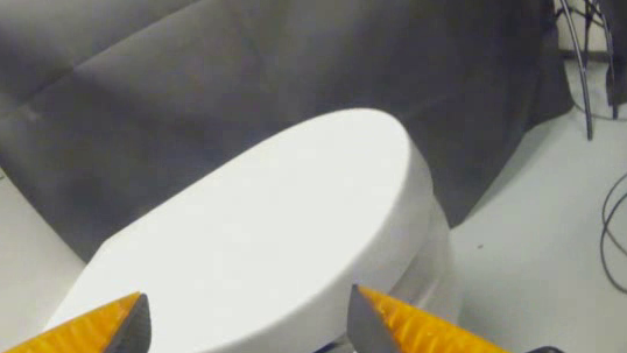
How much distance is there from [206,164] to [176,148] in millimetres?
67

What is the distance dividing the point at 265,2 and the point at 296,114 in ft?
0.772

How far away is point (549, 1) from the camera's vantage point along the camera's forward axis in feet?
2.425

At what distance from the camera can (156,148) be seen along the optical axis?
0.671 metres

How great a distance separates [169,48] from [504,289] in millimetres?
769

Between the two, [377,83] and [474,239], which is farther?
[474,239]

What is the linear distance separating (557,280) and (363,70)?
0.559 m

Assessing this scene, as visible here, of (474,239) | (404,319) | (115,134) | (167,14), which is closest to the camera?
(404,319)

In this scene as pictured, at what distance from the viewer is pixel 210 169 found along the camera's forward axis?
0.700m

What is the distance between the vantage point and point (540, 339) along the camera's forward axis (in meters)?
0.452

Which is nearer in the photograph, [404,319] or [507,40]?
[404,319]

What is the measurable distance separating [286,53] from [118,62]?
0.308 metres

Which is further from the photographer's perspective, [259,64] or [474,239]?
[474,239]

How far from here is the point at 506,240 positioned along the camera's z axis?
713 mm

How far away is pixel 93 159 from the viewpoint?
66.3 centimetres

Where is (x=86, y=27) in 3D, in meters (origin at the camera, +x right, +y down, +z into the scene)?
(-0.409, -0.316, 0.562)

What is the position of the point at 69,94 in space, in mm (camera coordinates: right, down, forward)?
(-464, -178, 609)

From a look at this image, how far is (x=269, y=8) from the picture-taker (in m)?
0.595

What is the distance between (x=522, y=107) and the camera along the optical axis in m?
0.808

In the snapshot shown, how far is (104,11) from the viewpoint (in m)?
0.556

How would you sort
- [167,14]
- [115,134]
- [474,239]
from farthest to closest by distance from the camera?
1. [474,239]
2. [115,134]
3. [167,14]

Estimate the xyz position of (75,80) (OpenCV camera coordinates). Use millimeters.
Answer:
(-446, -206, 600)

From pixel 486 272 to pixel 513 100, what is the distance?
0.433 m
